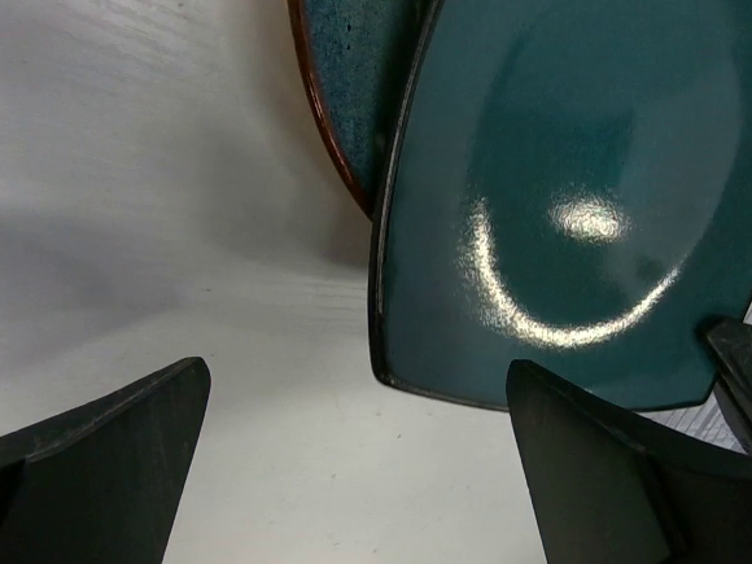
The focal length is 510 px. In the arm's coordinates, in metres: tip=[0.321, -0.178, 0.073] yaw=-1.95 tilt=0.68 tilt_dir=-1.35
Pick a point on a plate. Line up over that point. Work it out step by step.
Plate: pixel (590, 182)
Going straight down, the gripper lands at: (282, 297)
Offset right in the image ≈ 0.096 m
Offset up in the image ≈ 0.041 m
Image right, in the arm's axes = (cos(yaw), sin(yaw)) = (cos(-1.95), sin(-1.95)) = (-0.370, -0.929)
Image up, in the arm's axes = (-sin(yaw), cos(yaw)) = (0.929, -0.370)
Move = offset right × image right + offset up × image up = 0.096 × (-0.370, -0.929) + 0.041 × (0.929, -0.370) = (0.003, -0.104) m
Goal = tip + move = (0.321, -0.178) + (0.003, -0.104) = (0.324, -0.282) m
Length of the move = √(0.003² + (-0.104)²) = 0.104 m
Lined up before the move (within 0.02 m)? 0.104 ≥ 0.02, so no
